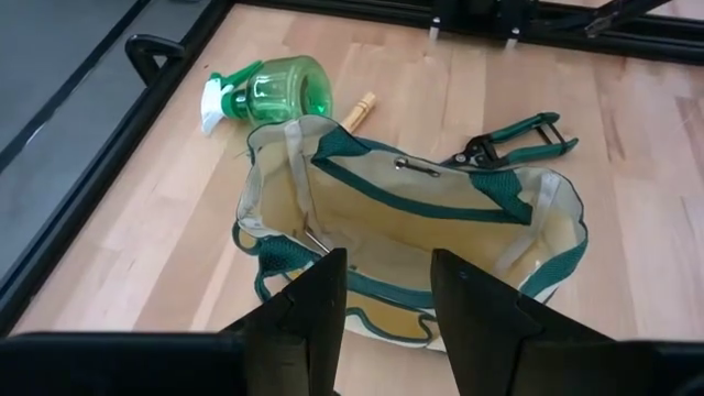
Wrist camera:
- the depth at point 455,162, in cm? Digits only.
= 39.1
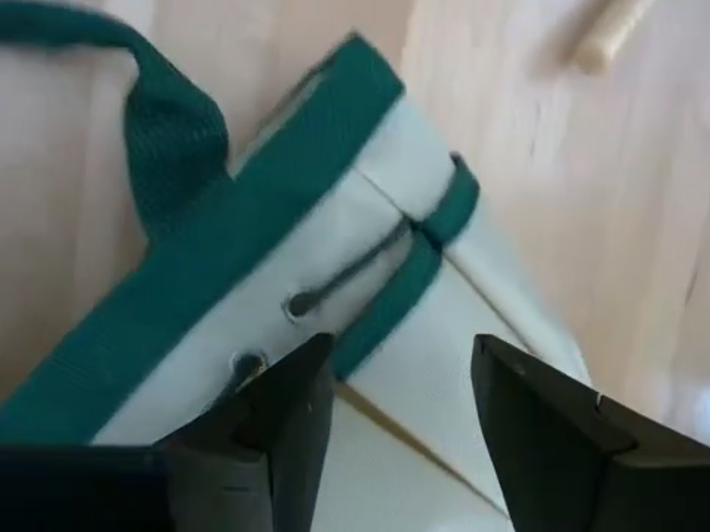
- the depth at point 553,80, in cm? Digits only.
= 21.9
